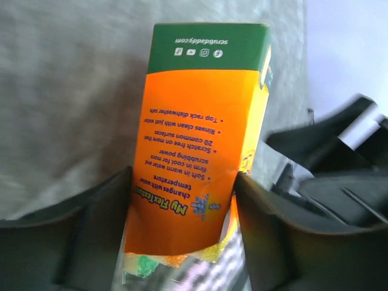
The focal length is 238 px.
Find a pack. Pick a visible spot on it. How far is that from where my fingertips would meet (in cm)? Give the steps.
Where the fingertips would meet: at (183, 175), depth: about 14.9 cm
Pack: at (203, 121), depth: about 12.0 cm
Ahead = object depth - fingertip depth = 12.0 - 14.9 = -2.9 cm
Right of the fingertips: about 1.1 cm
Down from the fingertips: about -3.1 cm
Total distance = sqrt(ahead^2 + right^2 + down^2) = sqrt((-2.9)^2 + 1.1^2 + (-3.1)^2) = 4.4 cm
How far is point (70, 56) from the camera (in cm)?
14.7
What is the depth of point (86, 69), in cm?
15.6
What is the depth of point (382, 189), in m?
0.182
